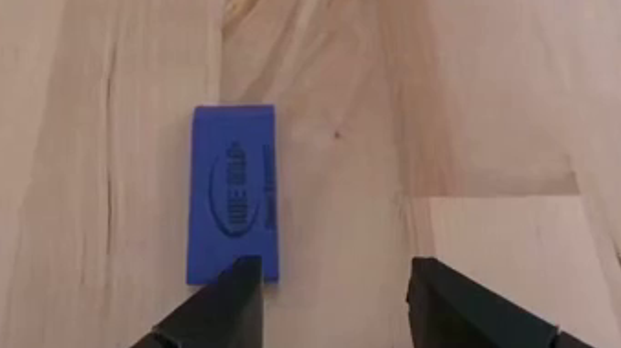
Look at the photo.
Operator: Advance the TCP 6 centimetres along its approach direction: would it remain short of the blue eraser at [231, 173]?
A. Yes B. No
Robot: B
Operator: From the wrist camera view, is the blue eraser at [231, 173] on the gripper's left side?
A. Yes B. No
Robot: A
